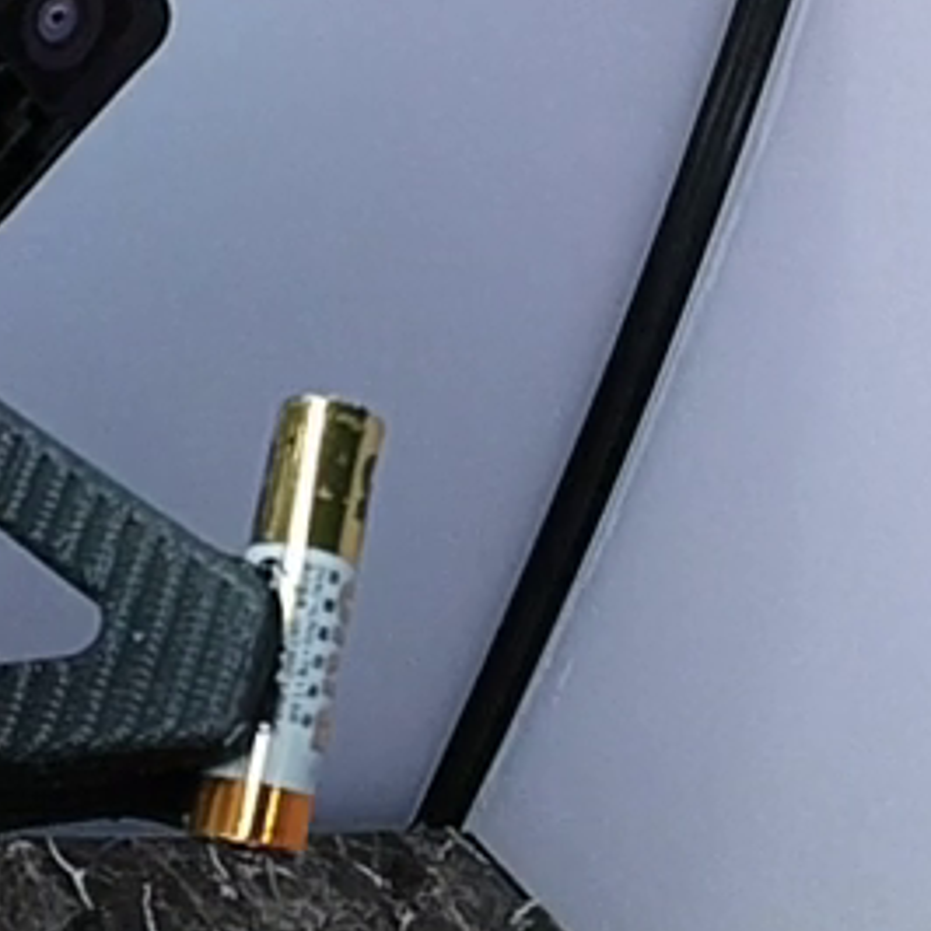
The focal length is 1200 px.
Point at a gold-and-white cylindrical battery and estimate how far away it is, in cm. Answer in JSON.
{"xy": [253, 799], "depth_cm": 9.7}
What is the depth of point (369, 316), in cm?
78.8
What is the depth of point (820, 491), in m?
0.753
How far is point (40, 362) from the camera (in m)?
0.687
